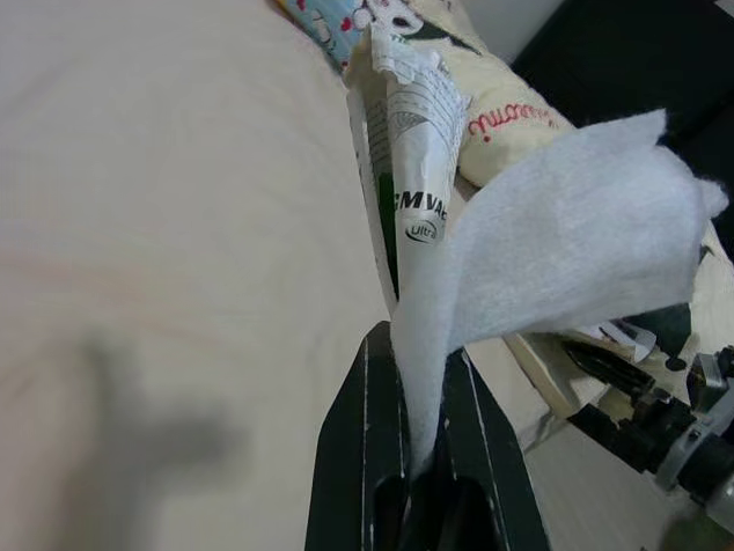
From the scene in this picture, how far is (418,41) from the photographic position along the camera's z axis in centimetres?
55.9

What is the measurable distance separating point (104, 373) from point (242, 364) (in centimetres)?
6.4

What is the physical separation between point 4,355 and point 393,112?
0.190 metres

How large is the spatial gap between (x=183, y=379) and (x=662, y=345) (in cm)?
49.8

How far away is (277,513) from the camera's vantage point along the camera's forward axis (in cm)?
21.3

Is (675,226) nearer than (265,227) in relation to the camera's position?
Yes

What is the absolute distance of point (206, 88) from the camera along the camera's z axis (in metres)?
0.390

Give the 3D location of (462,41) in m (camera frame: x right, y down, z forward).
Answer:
(0.124, -0.306, 0.606)

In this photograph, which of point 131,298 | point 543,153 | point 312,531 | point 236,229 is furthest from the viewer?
point 236,229

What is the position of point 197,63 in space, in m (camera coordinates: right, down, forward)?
(-0.149, -0.186, 0.407)

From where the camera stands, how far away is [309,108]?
0.464 meters

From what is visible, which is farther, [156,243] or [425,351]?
[156,243]

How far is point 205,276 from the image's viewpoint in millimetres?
269

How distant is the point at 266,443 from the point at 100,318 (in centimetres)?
9.9

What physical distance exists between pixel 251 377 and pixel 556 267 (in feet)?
0.648

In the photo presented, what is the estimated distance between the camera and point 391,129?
104mm

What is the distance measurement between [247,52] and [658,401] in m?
0.486

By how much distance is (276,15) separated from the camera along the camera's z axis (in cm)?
56.6

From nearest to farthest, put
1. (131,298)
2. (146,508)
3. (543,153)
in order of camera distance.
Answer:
(543,153) → (146,508) → (131,298)

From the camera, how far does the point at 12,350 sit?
195 mm

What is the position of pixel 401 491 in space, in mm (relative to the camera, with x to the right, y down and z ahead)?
(5, 30, 64)

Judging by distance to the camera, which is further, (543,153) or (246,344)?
(246,344)

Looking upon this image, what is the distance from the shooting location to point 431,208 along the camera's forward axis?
8.9 centimetres
